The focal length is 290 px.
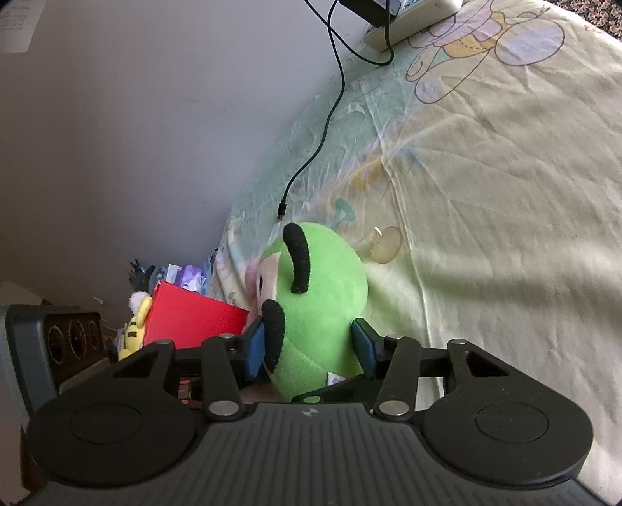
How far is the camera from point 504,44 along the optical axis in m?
0.14

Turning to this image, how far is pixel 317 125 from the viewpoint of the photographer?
427mm

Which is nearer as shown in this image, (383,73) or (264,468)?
(264,468)

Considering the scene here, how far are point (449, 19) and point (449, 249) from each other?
270 mm

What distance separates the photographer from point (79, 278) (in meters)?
1.31

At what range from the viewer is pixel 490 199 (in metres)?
0.14

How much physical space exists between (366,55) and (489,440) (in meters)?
0.47

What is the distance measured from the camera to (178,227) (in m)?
0.89

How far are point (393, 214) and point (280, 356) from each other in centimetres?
13.3

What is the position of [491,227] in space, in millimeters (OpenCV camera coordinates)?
(95, -13, 133)

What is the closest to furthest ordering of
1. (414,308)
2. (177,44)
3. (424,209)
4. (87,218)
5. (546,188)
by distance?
(546,188) → (414,308) → (424,209) → (177,44) → (87,218)

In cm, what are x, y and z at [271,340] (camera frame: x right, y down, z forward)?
(-1.7, 3.8, 12.1)

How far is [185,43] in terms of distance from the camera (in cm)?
40.3

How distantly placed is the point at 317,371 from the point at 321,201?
0.729 feet

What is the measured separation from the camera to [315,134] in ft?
1.38

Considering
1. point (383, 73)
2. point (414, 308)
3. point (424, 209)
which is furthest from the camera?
point (383, 73)

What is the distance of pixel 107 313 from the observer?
1.76 m

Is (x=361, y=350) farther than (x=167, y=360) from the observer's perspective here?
Yes

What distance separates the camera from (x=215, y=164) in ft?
2.19

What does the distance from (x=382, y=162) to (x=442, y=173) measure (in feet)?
0.25

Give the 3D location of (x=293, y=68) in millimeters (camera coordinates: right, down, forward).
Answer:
(-33, -341, 461)

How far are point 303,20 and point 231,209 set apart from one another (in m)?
0.50

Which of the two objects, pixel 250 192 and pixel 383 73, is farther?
pixel 250 192
